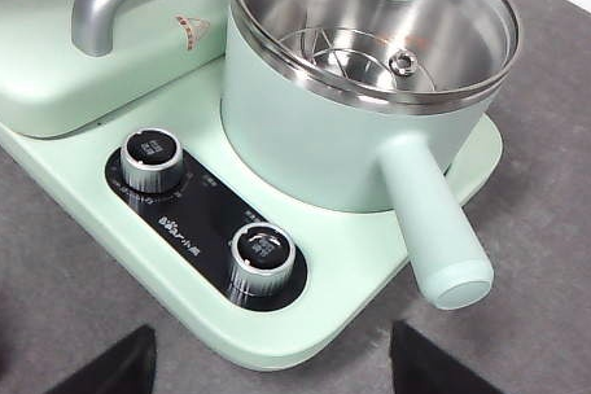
Picture-wise, does getting the lid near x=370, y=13 to the pot near x=363, y=101 require moving it down or up?
1) down 2) up
1
keeping the gripper still, which horizontal direction in the frame should the lid go to line up with it?
1) right 2) left
2
To keep away from the pot near x=363, y=101, should the gripper head left or head right?
1) left 2) right
1
